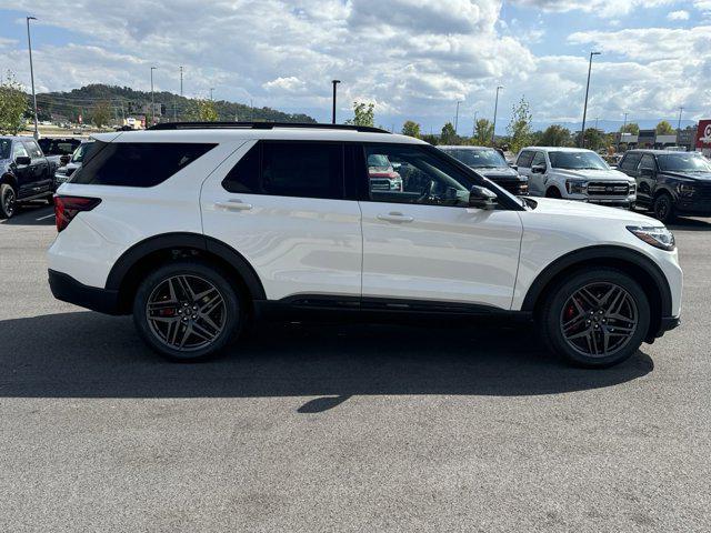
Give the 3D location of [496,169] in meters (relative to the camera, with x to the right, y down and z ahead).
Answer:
(3.52, -2.44, 14.78)

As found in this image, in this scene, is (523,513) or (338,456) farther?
(338,456)

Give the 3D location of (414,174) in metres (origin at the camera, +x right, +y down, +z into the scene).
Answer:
(0.46, -0.71, 4.58)

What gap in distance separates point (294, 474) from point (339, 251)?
1833mm

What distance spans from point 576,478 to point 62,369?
3.72 meters

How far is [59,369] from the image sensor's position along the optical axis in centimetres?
454

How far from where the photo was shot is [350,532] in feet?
8.64

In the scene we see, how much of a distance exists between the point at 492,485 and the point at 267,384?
188cm

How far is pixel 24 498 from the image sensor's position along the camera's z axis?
2.86 meters

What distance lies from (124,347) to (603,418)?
3.83 m

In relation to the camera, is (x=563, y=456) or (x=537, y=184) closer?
(x=563, y=456)

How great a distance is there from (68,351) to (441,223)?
3.27m

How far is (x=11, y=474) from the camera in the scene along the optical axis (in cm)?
306

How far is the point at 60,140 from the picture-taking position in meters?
21.5

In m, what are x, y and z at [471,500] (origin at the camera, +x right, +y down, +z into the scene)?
(0.57, 1.15, 2.89)

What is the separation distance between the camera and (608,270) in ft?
15.0

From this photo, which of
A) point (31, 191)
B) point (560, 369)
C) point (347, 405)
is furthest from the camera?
point (31, 191)

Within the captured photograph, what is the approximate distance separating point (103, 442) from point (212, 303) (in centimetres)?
148

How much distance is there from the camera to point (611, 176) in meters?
14.4

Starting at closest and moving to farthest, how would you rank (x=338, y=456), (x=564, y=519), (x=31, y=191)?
1. (x=564, y=519)
2. (x=338, y=456)
3. (x=31, y=191)

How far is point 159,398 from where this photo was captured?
4.05 metres

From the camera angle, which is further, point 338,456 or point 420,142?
point 420,142

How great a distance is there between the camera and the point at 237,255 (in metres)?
4.52
